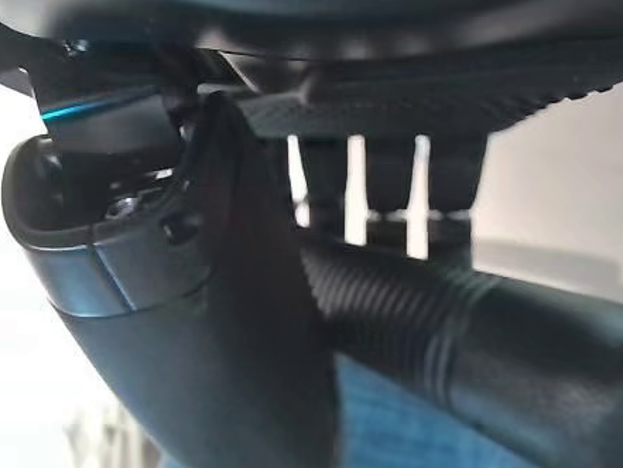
[request] Tell me how far into the scene the surface at [290, 398] sits, measured from the camera. (in mm)
[reply] Relative to the camera, the surface at [290, 398] sits at a depth of 78 mm.
[request] How far is the surface at [291, 464] from me, looking through this camera? (in mm)
[reply] The z-distance from the camera to the surface at [291, 464] is 82 mm.
[request] Find the depth of the surface at [10, 180]. (in mm)
[reply] The surface at [10, 180] appears at a camera distance of 67 mm.
[request] The surface at [417, 86] — depth? (in mm)
[reply] From where the picture was taken, the surface at [417, 86] is about 69 mm away.
[request] How far is the surface at [64, 197] from where the picture was taken? (in mm)
[reply] The image puts the surface at [64, 197] at a depth of 65 mm.
